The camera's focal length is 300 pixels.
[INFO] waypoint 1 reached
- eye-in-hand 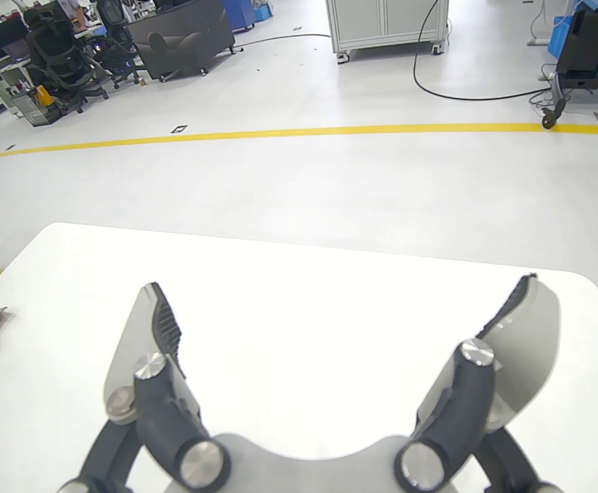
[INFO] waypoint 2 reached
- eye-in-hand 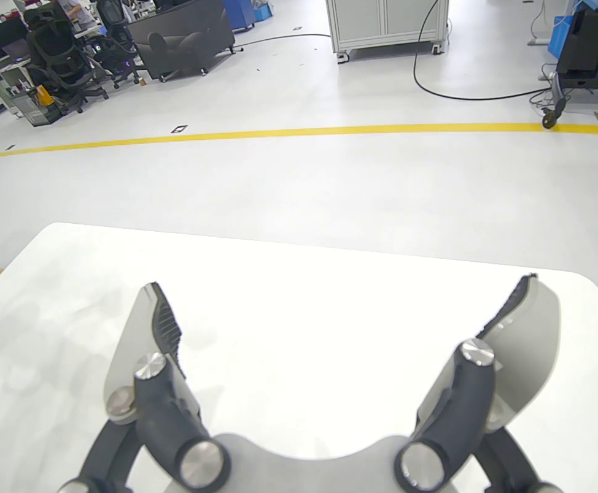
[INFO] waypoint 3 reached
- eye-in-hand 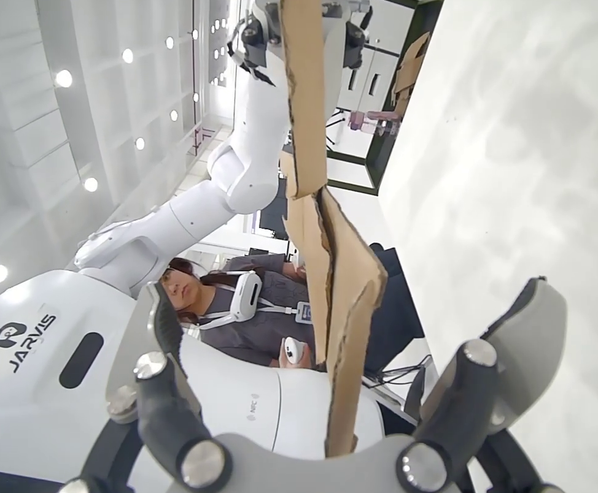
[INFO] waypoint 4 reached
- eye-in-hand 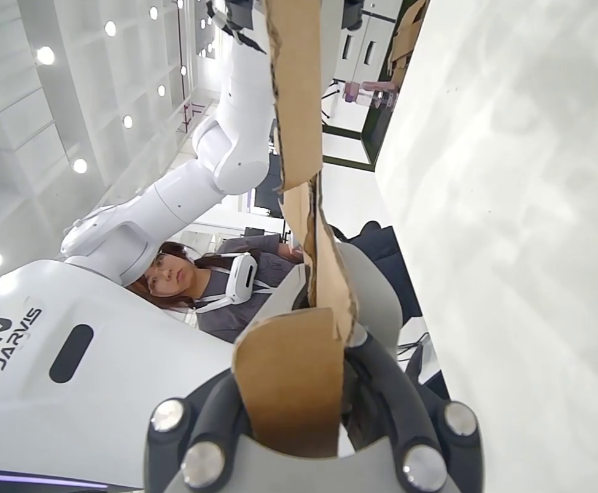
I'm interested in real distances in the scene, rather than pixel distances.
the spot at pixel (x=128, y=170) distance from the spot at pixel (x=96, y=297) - 21 feet
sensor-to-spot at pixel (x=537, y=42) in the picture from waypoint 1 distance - 7 feet
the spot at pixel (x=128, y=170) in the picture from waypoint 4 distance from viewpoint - 19 feet
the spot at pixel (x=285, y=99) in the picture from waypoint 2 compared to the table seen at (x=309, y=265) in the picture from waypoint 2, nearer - The table seen at (x=309, y=265) in the picture from waypoint 2
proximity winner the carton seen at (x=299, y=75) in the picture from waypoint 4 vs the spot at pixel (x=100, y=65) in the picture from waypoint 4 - The carton seen at (x=299, y=75) in the picture from waypoint 4
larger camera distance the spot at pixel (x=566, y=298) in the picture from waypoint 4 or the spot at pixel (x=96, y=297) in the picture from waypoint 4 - The spot at pixel (x=96, y=297) in the picture from waypoint 4
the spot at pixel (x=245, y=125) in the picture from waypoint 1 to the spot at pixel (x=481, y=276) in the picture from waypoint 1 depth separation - 6 feet
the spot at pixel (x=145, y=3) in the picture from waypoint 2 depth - 10 feet
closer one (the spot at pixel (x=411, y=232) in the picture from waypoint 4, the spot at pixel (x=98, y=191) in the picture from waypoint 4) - The spot at pixel (x=411, y=232) in the picture from waypoint 4
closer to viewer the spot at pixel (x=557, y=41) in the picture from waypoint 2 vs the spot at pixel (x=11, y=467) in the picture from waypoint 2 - The spot at pixel (x=11, y=467) in the picture from waypoint 2
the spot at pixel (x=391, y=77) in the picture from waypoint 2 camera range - 7 feet
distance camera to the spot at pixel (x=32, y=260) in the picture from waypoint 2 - 2 feet
